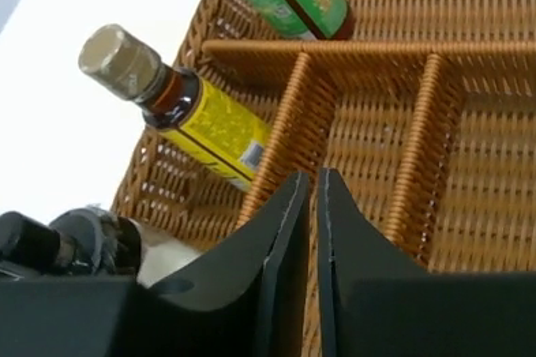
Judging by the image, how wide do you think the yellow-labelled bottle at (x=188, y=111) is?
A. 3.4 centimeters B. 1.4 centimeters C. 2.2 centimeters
A
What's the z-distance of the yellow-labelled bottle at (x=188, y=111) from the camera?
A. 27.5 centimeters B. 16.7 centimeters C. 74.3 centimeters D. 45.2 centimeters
A
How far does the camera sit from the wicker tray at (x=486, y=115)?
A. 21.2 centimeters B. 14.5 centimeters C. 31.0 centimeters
C
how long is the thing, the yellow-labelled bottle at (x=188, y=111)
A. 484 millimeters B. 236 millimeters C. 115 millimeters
C
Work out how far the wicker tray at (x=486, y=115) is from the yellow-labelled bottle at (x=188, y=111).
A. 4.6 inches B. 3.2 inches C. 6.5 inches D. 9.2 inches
C
